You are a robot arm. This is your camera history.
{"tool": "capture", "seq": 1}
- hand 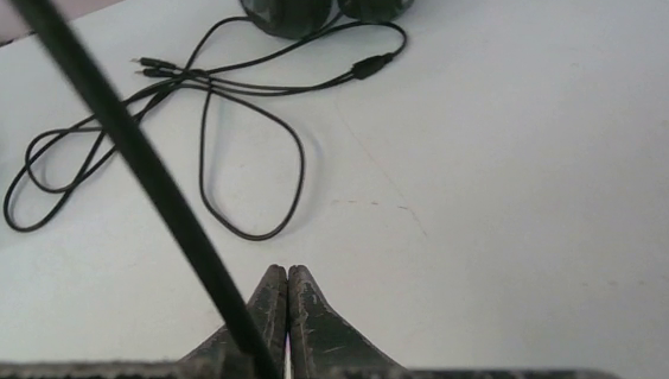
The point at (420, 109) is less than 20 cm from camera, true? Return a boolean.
False
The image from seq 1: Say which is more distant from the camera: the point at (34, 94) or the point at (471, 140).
point at (34, 94)
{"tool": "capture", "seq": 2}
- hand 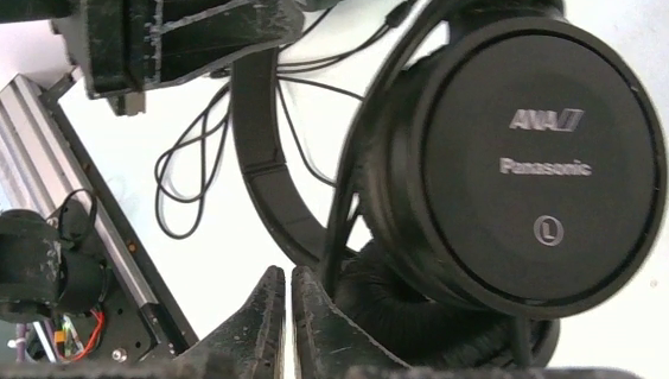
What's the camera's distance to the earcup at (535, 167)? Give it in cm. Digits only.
12
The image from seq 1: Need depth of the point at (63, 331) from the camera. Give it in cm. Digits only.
32
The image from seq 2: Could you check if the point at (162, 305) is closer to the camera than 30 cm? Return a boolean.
False
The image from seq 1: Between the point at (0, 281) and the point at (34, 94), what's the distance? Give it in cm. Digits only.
20
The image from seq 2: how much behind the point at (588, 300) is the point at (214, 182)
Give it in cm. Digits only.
39
